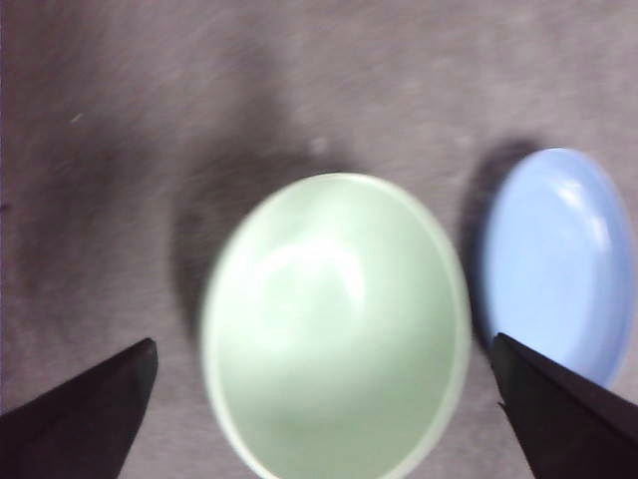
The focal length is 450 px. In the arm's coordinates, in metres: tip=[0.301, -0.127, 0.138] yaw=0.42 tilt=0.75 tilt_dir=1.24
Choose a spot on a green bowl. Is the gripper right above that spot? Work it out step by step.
Green bowl: at (333, 323)
Spot straight below the gripper: (203, 335)
Offset right in the picture ≈ 0.071 m
Offset up in the picture ≈ 0.004 m
Picture right, in the arm's axes = (cos(yaw), sin(yaw)) = (cos(0.42), sin(0.42)) = (0.913, 0.408)
Picture up, in the arm's axes = (-sin(yaw), cos(yaw)) = (-0.408, 0.913)
Move = offset right · picture right + offset up · picture up = 0.071 · (0.913, 0.408) + 0.004 · (-0.408, 0.913) = (0.063, 0.033) m
Goal = tip + move = (0.301, -0.127) + (0.063, 0.033) = (0.364, -0.094) m
Distance to move = √(0.063² + 0.033²) = 0.071 m
Lined up (within 0.02 m)? 0.071 ≥ 0.02, so no
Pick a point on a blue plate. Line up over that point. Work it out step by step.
Blue plate: at (557, 258)
Spot straight below the gripper: (203, 335)
Offset right in the picture ≈ 0.289 m
Offset up in the picture ≈ 0.053 m
Picture right, in the arm's axes = (cos(yaw), sin(yaw)) = (cos(0.42), sin(0.42)) = (0.913, 0.408)
Picture up, in the arm's axes = (-sin(yaw), cos(yaw)) = (-0.408, 0.913)
Move = offset right · picture right + offset up · picture up = 0.289 · (0.913, 0.408) + 0.053 · (-0.408, 0.913) = (0.242, 0.166) m
Goal = tip + move = (0.301, -0.127) + (0.242, 0.166) = (0.543, 0.039) m
Distance to move = √(0.242² + 0.166²) = 0.293 m
Already lined up (within 0.02 m)? 0.293 ≥ 0.02, so no
